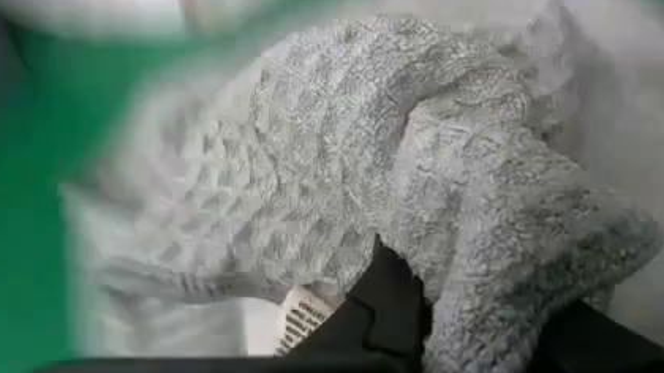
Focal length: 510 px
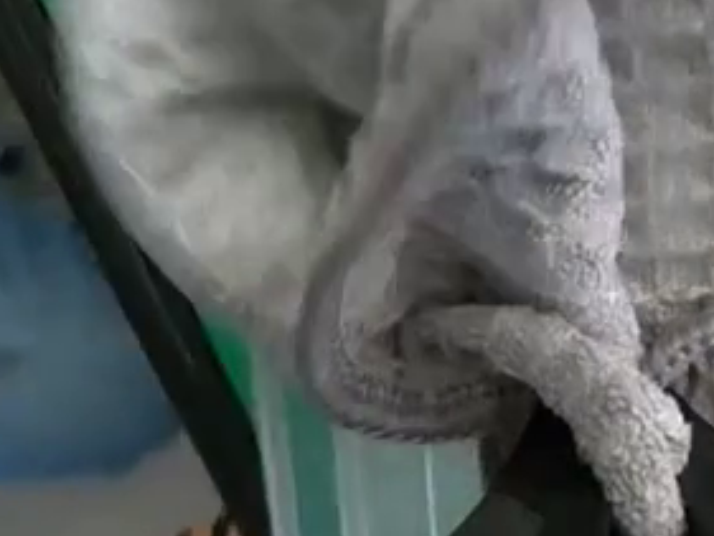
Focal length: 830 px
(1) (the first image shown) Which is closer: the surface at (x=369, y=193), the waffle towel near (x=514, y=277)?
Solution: waffle towel near (x=514, y=277)
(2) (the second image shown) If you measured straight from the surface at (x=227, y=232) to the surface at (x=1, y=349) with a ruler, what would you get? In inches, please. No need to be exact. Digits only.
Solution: 19
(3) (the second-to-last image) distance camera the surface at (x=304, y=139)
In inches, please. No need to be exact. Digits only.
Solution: 5
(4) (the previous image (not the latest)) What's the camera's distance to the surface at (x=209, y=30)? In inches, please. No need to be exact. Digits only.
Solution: 8
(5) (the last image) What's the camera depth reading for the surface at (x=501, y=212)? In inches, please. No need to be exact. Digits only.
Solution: 4
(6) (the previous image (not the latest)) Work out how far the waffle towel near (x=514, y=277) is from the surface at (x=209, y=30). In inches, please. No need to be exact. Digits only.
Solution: 7
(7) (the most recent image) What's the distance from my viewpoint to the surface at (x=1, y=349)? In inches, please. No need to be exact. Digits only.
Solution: 22
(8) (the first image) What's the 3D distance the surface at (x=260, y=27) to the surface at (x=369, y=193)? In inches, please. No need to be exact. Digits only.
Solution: 4
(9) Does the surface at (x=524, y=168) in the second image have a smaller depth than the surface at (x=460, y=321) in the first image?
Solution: no
